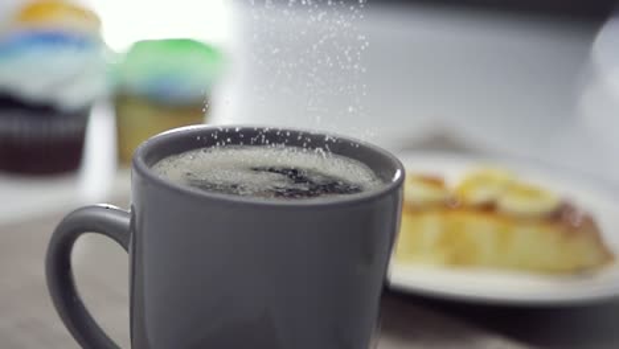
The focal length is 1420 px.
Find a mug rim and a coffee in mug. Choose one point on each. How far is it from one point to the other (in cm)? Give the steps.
Mug rim: pixel (261, 201), depth ≈ 42.9 cm
Coffee in mug: pixel (269, 172), depth ≈ 47.0 cm
Difference across the image ≈ 0.9 cm
Depth difference = 47.0 - 42.9 = 4.1 cm
Distance = √(difference across the image² + depth difference²) = √(0.9² + 4.1²) = 4.2 cm
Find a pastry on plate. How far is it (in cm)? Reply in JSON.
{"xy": [496, 226], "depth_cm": 67.6}
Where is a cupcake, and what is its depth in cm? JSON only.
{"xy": [163, 89], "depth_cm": 81.4}
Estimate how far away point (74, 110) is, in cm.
79.7
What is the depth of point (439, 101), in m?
1.069
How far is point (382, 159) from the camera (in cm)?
46.8
